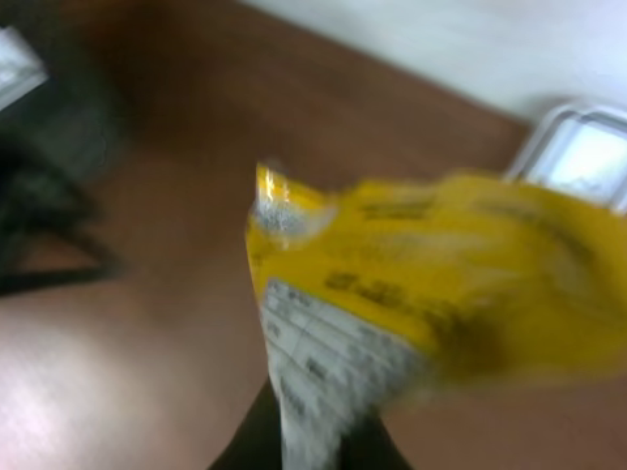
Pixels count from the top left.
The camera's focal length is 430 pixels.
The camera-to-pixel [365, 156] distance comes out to 49 cm.
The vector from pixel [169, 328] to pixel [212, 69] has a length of 38 cm.
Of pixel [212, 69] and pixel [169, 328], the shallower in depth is pixel [169, 328].
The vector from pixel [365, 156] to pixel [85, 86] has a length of 37 cm.
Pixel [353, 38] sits 55 cm from the camera.
